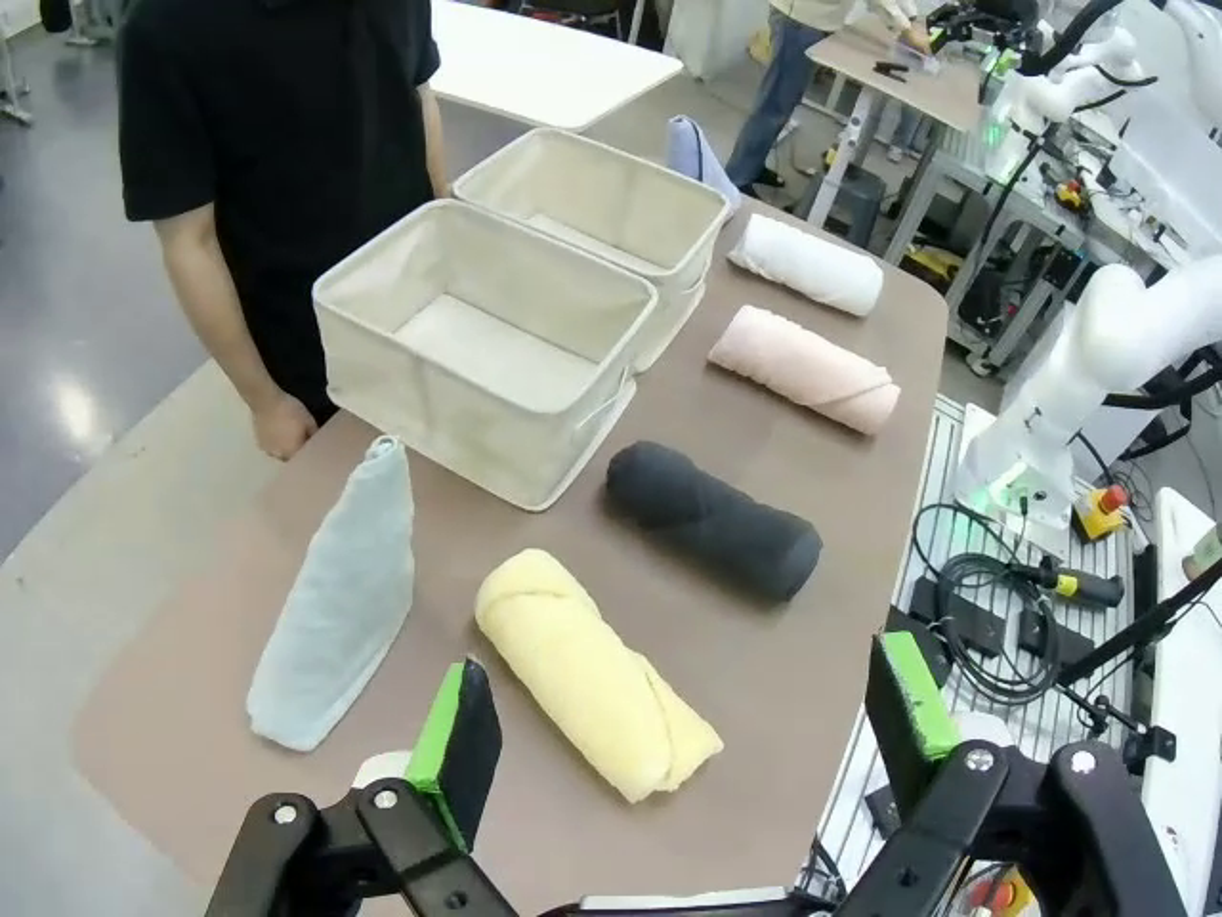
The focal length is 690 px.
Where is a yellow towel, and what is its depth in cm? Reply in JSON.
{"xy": [600, 688], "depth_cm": 49.8}
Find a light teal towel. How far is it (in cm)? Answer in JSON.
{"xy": [350, 600], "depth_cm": 45.3}
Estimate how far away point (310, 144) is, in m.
0.630
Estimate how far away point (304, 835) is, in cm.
8.3
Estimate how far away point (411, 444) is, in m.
0.669
